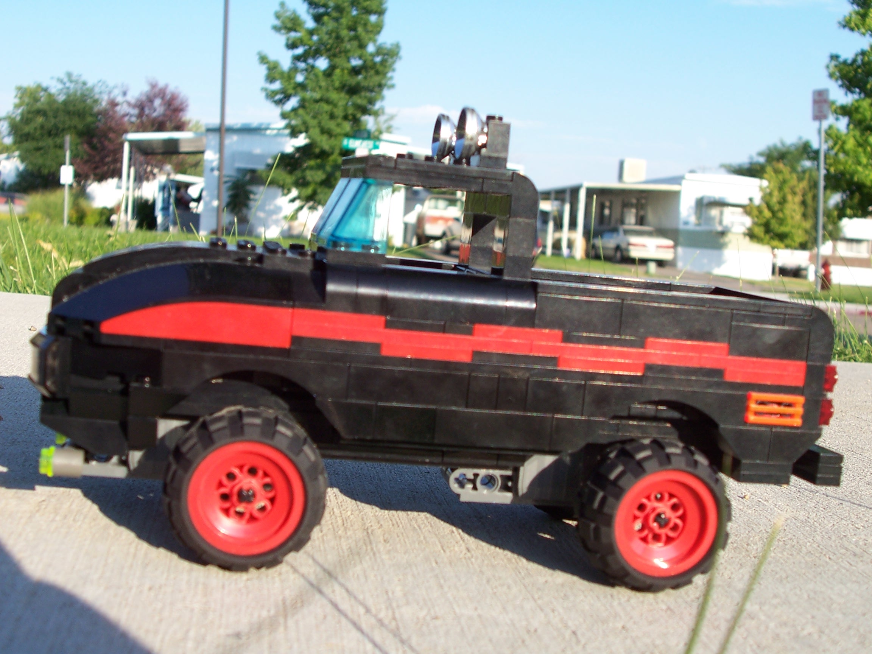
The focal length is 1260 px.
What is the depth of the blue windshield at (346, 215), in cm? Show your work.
Endpoints: (311, 231), (387, 231)
Physical size ≈ 2.1 cm
Size in the image = 387 - 311 = 76 px
Distance = focal length · physical size / size in the image = 1260 · 2.1 / 76 = 34.8 cm
